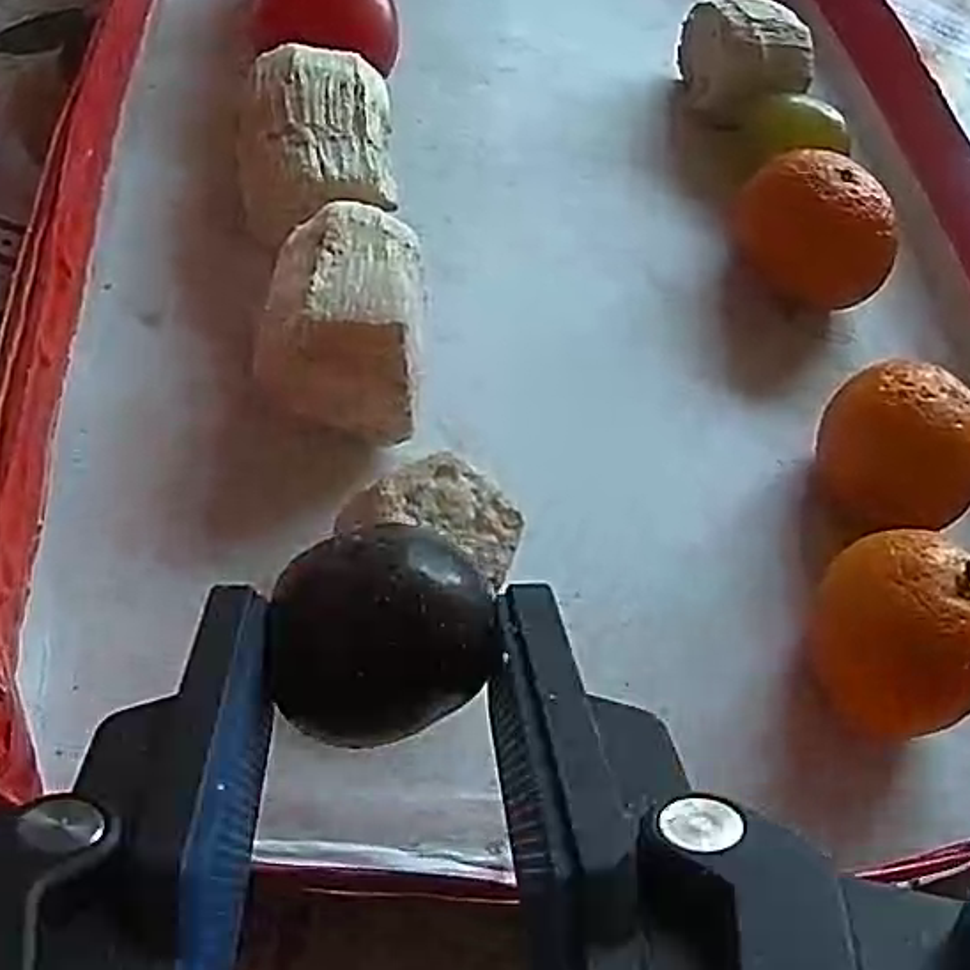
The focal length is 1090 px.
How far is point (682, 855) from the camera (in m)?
0.075
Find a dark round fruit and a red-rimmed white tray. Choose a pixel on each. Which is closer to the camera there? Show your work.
Dark round fruit: pixel (386, 625), depth ~ 11.1 cm
Red-rimmed white tray: pixel (611, 369), depth ~ 20.4 cm
Comparison: 11.1 < 20.4
Closer to the camera: dark round fruit
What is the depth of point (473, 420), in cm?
18.8
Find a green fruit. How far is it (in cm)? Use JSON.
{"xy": [788, 121], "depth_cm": 24.3}
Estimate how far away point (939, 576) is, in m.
0.152
